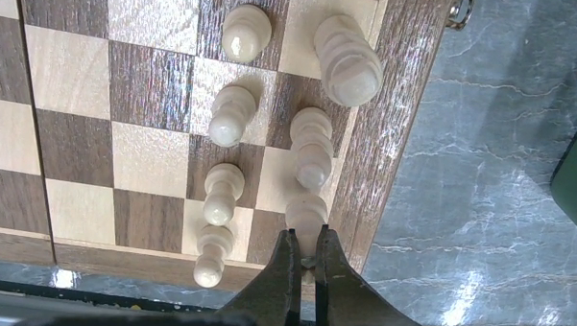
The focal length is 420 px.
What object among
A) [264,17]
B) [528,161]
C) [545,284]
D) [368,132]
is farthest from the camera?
[545,284]

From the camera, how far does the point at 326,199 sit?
7.10 inches

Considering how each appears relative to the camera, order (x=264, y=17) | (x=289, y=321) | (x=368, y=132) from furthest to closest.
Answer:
(x=368, y=132) > (x=264, y=17) > (x=289, y=321)

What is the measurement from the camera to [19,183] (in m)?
0.179

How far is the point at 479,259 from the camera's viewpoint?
224mm

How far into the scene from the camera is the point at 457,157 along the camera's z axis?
19.6cm

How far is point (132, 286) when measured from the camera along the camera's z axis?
0.239 metres

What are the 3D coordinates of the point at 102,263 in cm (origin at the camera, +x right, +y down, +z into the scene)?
(-8.7, 4.7, 19.8)

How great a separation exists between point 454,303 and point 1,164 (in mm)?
242

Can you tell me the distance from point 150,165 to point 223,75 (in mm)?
50

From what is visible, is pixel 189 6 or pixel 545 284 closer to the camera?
pixel 189 6

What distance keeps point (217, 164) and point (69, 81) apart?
0.061 meters

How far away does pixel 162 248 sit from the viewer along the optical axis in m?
0.193

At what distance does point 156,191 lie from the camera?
0.179 metres

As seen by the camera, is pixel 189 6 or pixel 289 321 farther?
pixel 189 6

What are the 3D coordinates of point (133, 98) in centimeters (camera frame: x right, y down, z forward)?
(-5.8, -2.4, 16.1)

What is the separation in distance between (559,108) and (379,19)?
103 mm

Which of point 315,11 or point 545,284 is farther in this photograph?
point 545,284

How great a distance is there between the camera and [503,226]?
0.214 meters

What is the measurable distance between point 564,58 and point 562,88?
0.014 metres

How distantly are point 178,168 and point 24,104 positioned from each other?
0.197 ft

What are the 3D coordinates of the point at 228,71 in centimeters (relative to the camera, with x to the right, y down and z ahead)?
(-2.1, -3.3, 15.5)

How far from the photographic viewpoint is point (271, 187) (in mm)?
177
